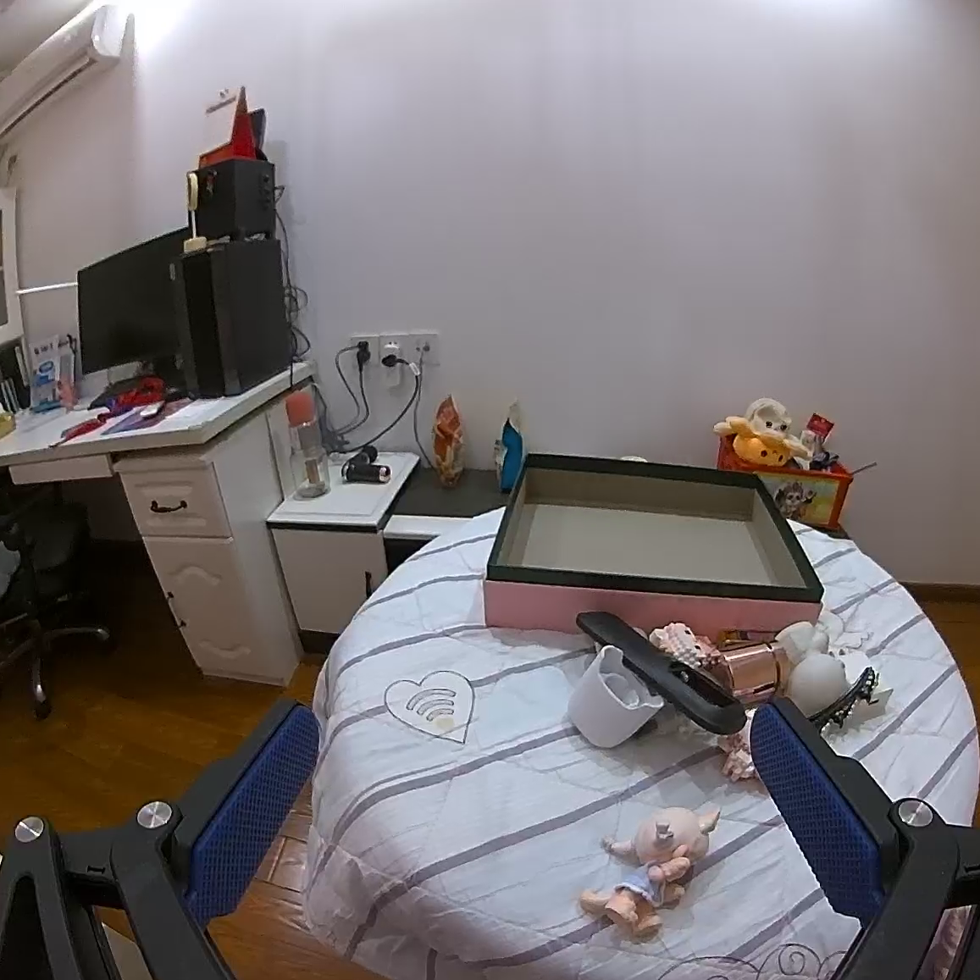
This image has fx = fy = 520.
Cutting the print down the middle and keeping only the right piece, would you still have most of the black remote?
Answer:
yes
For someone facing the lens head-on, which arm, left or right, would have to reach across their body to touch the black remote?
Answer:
right
